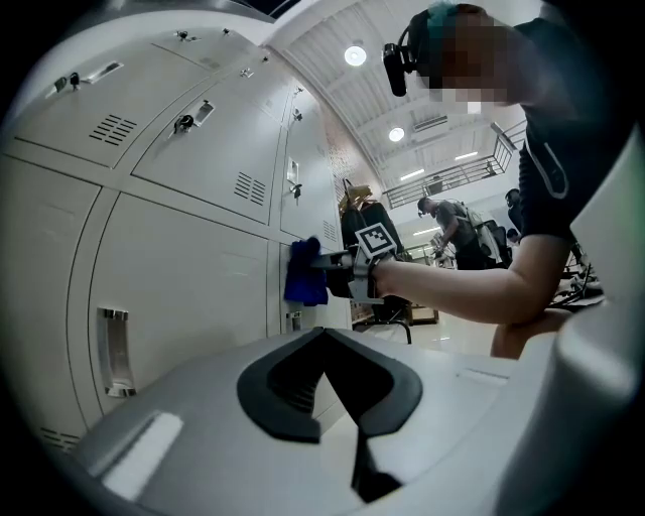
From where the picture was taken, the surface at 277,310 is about 268mm away.
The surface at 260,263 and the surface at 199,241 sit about 110mm from each other.
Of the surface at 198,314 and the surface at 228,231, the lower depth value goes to the surface at 198,314.
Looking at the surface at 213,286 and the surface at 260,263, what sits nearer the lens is the surface at 213,286.
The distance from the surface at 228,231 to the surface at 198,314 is 138mm.
